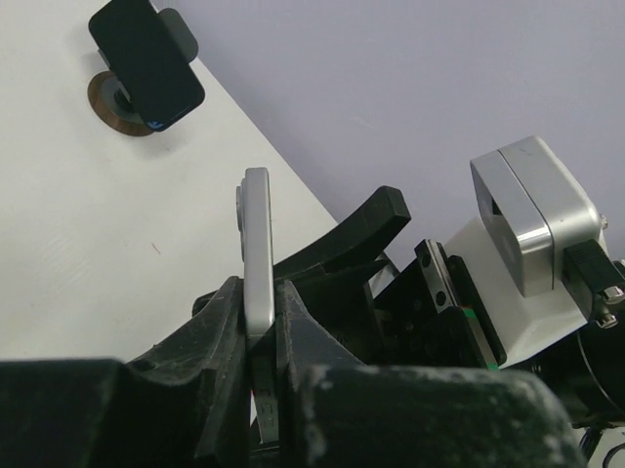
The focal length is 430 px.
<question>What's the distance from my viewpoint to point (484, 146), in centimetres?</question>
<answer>Roughly 61 centimetres.</answer>
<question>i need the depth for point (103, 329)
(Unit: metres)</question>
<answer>Roughly 0.39 metres.</answer>
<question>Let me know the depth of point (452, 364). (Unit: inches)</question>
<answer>Roughly 7 inches.</answer>
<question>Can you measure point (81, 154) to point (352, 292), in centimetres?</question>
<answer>Roughly 37 centimetres.</answer>
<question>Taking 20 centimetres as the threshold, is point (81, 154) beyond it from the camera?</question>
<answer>Yes.</answer>
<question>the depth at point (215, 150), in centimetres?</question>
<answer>Roughly 59 centimetres.</answer>
